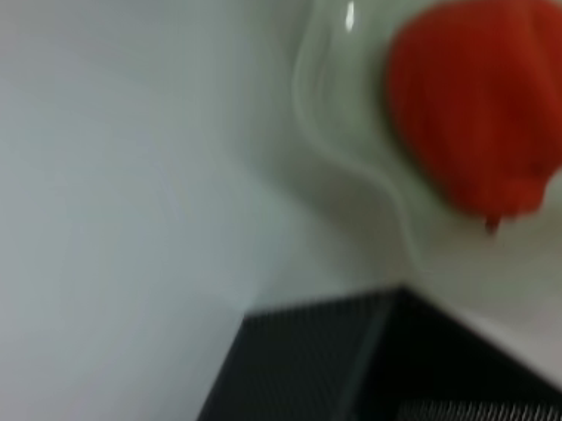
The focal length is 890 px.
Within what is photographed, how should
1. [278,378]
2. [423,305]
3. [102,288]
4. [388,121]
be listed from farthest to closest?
[388,121] → [102,288] → [278,378] → [423,305]

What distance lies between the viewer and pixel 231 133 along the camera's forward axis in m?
0.346

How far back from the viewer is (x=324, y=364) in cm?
25.1

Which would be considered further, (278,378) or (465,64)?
(465,64)

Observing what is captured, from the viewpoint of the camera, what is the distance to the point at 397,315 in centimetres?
23.9

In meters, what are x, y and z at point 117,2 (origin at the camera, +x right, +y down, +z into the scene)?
(-0.061, -0.078, 0.335)

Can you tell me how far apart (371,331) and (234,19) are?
0.166 meters

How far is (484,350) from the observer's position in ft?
0.810

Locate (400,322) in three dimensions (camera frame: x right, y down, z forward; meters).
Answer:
(0.033, 0.031, 0.250)

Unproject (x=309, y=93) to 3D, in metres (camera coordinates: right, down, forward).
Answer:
(0.012, -0.047, 0.359)

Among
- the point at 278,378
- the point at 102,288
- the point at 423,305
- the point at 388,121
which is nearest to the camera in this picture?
the point at 423,305

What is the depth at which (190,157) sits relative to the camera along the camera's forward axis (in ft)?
1.106

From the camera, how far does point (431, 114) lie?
338mm

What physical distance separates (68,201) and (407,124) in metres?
0.132

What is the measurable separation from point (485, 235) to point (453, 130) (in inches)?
2.32

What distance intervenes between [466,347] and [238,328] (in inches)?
4.20

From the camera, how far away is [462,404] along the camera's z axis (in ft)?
0.996

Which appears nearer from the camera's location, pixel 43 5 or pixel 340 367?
pixel 340 367

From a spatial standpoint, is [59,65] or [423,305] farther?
[59,65]

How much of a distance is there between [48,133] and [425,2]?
17.5 cm

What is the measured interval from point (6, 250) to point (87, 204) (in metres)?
0.032

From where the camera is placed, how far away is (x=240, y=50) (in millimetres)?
354

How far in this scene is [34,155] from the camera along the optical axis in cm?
31.2
